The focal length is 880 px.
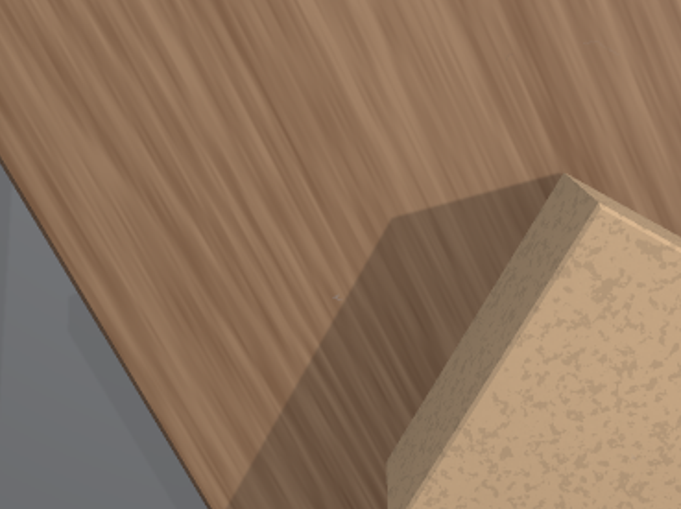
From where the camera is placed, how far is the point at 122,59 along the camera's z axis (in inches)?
7.95

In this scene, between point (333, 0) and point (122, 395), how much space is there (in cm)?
104.6

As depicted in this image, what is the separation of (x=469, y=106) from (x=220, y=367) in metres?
0.089

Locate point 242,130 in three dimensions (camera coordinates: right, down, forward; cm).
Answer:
(-2.3, -2.9, 20.5)

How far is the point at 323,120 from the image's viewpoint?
0.204 metres

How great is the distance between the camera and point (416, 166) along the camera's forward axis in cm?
20.6

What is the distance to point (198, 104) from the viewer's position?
204 mm

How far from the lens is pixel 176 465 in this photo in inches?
47.13

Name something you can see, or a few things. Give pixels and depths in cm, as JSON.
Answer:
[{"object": "box", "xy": [598, 402], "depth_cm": 18.2}]

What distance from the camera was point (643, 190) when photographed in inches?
8.07

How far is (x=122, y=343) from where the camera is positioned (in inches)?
8.70

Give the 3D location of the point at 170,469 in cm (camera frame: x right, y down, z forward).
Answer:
(-22.9, 29.0, 119.9)

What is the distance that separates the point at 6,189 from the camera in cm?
110.3

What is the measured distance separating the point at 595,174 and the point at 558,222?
23 mm
